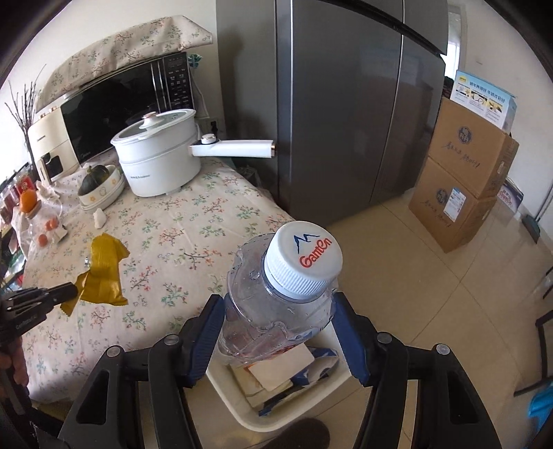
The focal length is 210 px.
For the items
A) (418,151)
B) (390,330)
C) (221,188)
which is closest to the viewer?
(221,188)

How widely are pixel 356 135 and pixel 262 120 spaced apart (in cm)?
28.6

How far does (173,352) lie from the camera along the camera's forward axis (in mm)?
65

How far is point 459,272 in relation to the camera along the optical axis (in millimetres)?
662

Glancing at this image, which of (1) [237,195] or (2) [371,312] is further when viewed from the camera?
(2) [371,312]

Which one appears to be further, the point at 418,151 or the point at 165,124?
the point at 418,151

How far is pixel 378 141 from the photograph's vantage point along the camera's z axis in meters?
0.62

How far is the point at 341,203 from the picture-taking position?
29.35 inches

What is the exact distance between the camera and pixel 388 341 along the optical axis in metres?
0.07

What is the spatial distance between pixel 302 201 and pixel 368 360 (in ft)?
1.95

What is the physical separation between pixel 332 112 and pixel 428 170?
59.8 cm

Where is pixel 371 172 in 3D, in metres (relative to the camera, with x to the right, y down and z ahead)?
(0.349, -0.263, 0.713)

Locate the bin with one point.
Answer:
(228, 390)

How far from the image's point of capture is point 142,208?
1.471 feet

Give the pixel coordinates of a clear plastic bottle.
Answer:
(272, 304)

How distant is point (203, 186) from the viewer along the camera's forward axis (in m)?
0.50

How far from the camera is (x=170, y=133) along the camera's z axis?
0.38 metres

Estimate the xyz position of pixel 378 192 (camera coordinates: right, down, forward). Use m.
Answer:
(0.432, -0.219, 0.827)

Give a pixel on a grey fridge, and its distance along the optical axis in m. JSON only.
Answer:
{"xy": [346, 103], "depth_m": 0.458}

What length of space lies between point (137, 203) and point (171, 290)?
31.4 cm
